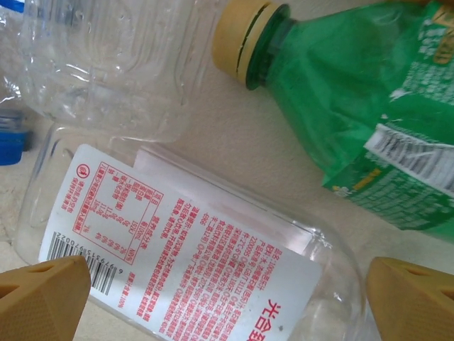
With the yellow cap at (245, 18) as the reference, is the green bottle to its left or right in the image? right
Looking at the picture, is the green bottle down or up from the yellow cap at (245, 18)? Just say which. down
